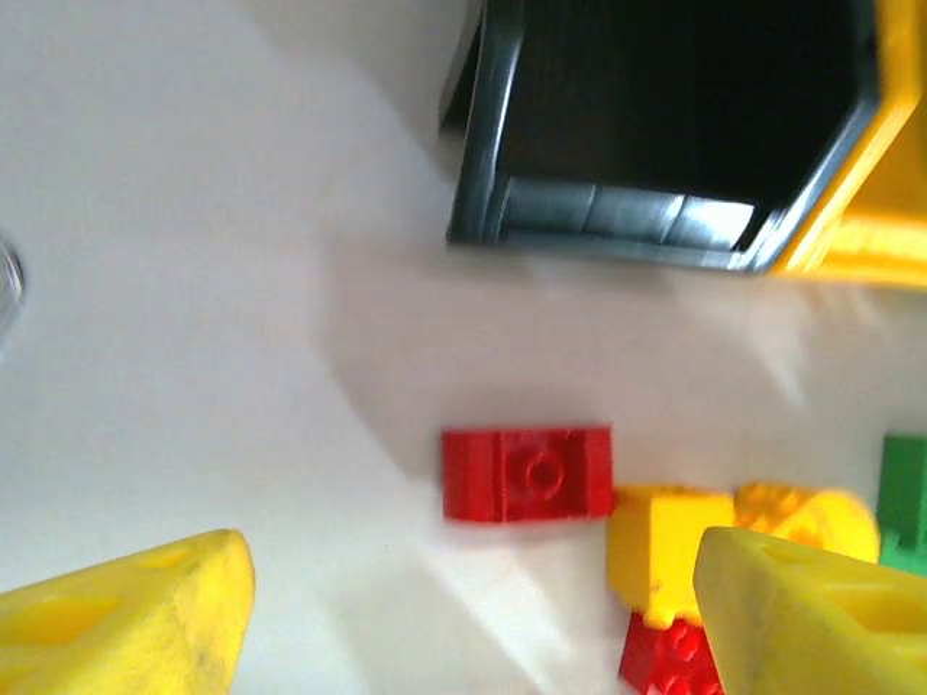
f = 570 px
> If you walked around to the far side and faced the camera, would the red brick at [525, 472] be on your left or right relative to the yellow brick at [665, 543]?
Right.
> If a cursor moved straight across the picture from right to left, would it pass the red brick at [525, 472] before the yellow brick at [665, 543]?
No.
